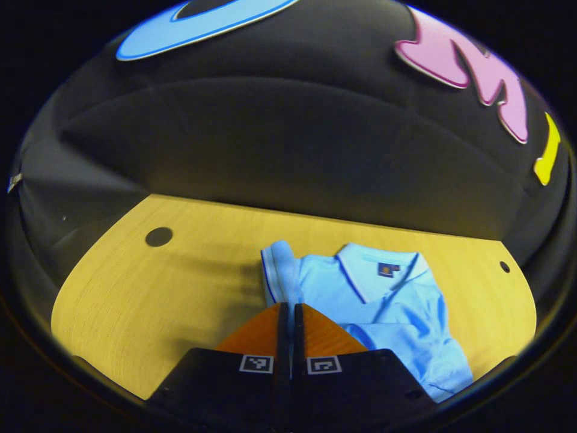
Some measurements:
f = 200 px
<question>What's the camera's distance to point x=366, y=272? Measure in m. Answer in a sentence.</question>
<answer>Point x=366, y=272 appears at a camera distance of 0.274 metres.</answer>
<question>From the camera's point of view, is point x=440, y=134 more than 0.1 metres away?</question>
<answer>Yes.</answer>
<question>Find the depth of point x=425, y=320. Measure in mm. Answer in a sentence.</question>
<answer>The distance between the lens and point x=425, y=320 is 171 millimetres.</answer>
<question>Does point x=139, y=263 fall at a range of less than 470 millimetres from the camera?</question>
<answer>Yes.</answer>
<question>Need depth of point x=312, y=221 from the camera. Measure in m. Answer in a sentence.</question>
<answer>The estimated depth of point x=312, y=221 from the camera is 0.377 metres.</answer>
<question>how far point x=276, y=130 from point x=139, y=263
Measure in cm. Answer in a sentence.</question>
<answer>The distance separating point x=276, y=130 and point x=139, y=263 is roughly 32.2 centimetres.</answer>
